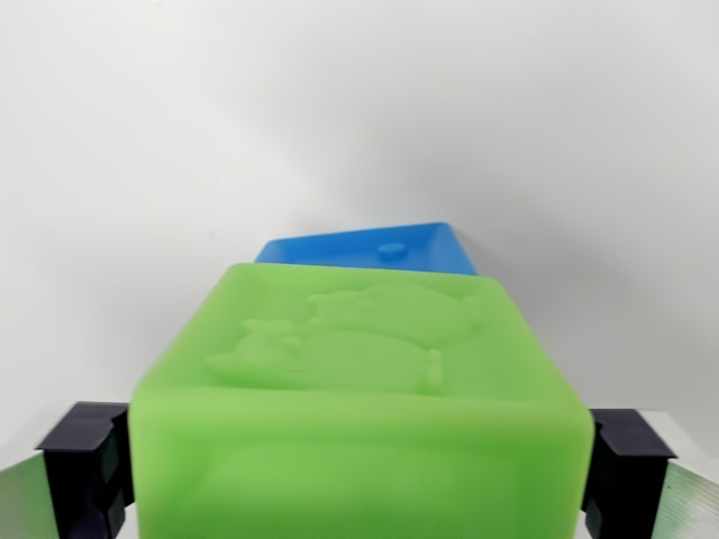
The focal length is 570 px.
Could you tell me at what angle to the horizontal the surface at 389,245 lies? 80°
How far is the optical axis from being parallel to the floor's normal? 16°
